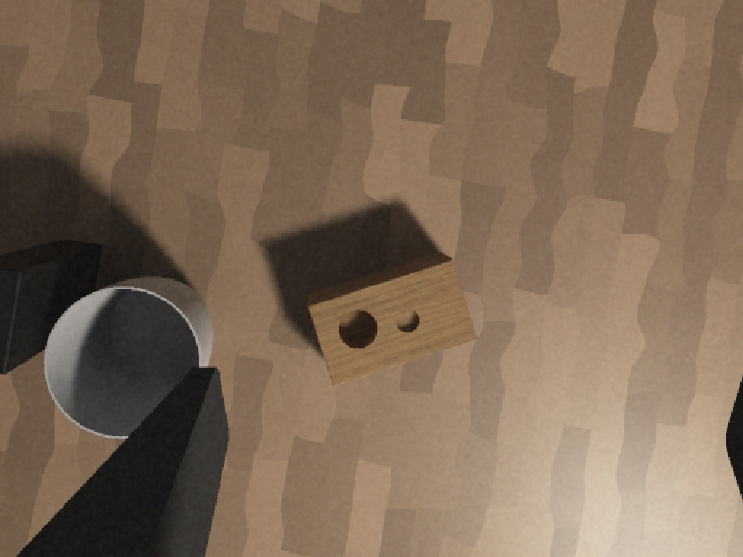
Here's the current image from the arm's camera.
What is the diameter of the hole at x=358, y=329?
0.02 meters
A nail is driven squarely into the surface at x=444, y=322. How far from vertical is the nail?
0 degrees
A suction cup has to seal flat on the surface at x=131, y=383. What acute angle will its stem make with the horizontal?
8 degrees
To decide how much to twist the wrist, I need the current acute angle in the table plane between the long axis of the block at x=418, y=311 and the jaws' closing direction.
17 degrees
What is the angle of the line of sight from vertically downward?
8 degrees
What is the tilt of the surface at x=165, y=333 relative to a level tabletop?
0 degrees
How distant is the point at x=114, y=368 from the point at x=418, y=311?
0.17 meters
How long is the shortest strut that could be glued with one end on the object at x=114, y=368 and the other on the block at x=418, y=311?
0.05 meters
